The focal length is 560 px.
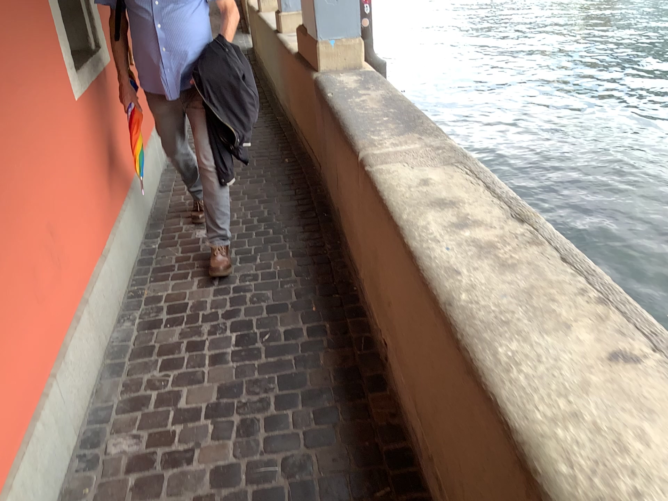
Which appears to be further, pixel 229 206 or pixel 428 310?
pixel 229 206

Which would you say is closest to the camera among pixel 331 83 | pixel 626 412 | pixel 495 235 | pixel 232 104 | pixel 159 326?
pixel 626 412

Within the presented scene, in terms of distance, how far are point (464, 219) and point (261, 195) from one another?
7.08 ft

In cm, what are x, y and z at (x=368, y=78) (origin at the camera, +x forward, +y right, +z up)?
(330, 24, 103)

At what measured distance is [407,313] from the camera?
163cm

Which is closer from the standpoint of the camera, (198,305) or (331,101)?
(198,305)

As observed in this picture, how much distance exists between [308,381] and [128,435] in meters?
0.63

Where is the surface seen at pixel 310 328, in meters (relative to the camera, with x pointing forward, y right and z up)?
(2.29, -0.07, -0.32)

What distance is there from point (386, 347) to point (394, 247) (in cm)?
47

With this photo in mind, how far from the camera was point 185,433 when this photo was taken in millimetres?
1828

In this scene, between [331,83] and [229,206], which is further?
[331,83]

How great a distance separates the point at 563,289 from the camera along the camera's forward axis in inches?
50.7

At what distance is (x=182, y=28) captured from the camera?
2.45m

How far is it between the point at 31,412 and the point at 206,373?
655 mm

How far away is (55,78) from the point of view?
2070 millimetres

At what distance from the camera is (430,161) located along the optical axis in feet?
6.72

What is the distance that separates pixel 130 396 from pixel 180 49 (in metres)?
1.50

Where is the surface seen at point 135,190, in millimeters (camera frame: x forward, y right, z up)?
(3141, -1089, 341)

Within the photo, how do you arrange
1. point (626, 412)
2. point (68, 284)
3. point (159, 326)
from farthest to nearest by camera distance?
point (159, 326)
point (68, 284)
point (626, 412)

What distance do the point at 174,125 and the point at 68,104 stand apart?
0.71 m

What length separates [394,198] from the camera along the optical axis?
1.80 metres

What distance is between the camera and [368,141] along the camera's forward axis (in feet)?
7.54

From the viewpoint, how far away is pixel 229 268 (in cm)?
276
